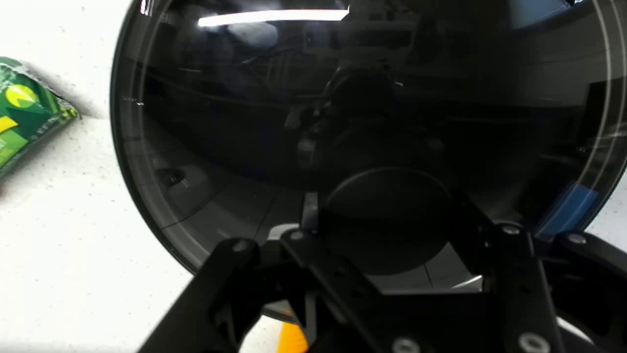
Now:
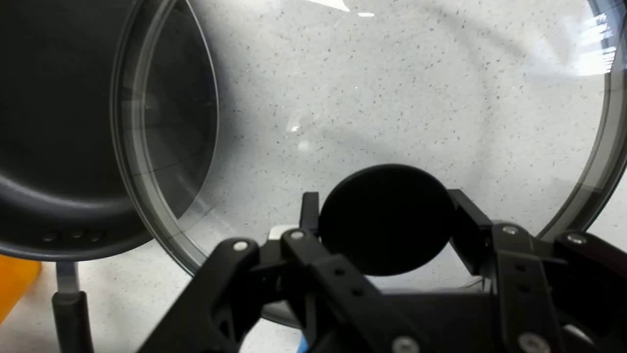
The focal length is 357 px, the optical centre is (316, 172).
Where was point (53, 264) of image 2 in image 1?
hidden
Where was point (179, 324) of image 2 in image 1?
on the gripper
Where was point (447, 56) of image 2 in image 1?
out of view
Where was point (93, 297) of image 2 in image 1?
hidden
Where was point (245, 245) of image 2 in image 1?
on the gripper
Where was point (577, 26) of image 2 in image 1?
out of view
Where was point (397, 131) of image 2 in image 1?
out of view
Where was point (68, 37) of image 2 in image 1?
[380, 73]
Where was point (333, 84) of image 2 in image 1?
out of view
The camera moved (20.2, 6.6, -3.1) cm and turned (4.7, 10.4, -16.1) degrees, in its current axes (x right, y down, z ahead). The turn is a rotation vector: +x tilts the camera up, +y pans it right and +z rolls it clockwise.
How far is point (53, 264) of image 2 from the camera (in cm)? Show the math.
Match in image 1: hidden, so can't triangulate
Depth ≈ 37.1 cm
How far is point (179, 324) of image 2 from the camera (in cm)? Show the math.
Match in image 1: it moves with the camera, so can't triangulate
Depth ≈ 8.3 cm
